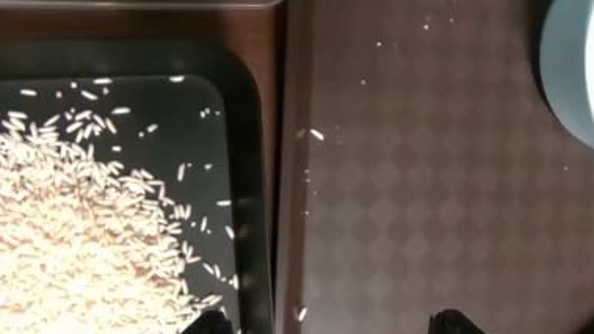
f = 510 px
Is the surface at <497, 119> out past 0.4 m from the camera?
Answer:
No
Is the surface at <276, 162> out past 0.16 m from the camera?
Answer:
Yes
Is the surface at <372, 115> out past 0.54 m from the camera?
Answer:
No
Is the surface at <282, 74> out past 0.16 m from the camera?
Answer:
Yes
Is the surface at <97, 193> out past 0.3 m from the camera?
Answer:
No
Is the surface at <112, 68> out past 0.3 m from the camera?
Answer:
No
